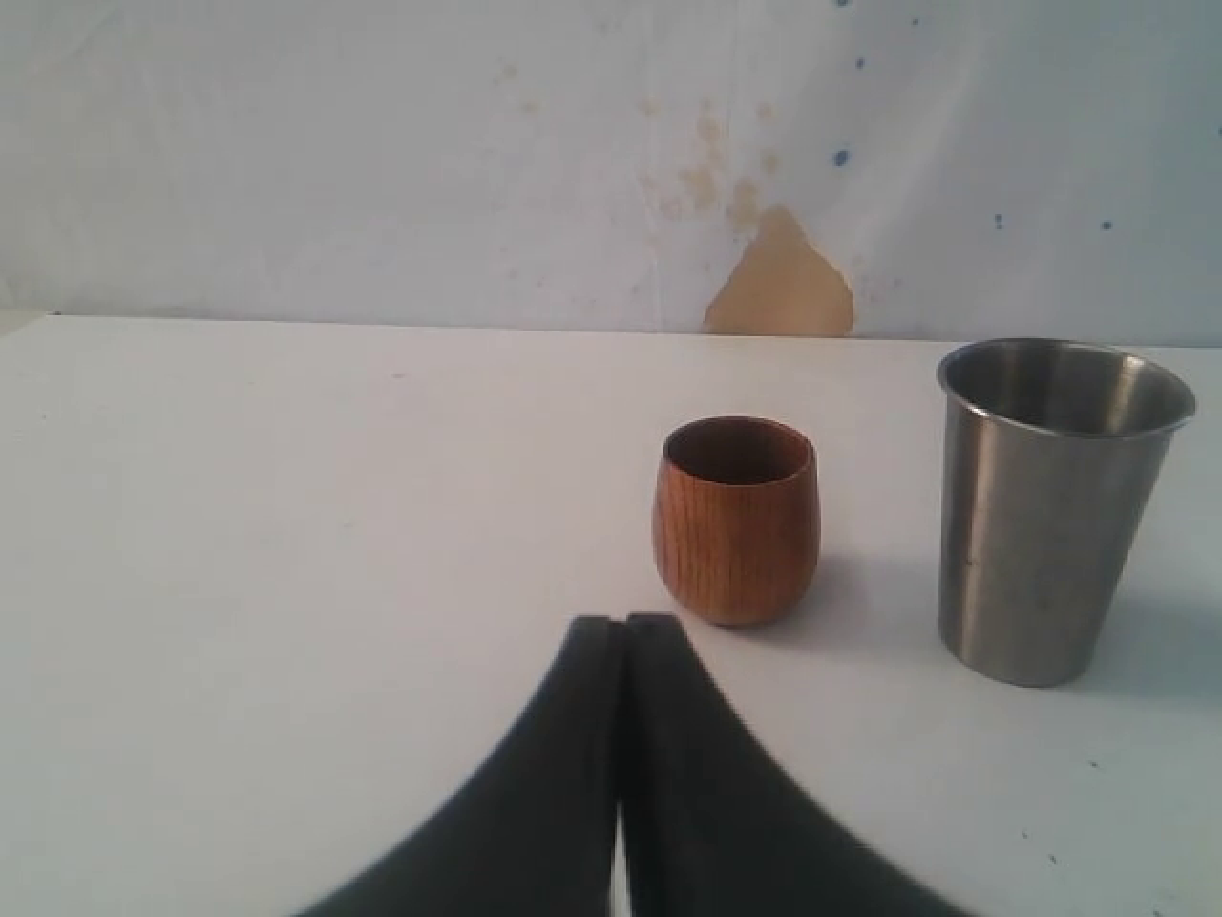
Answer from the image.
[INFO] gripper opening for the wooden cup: 70 millimeters
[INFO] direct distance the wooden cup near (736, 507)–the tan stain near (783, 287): 369 millimeters
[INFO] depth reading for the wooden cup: 378 millimeters
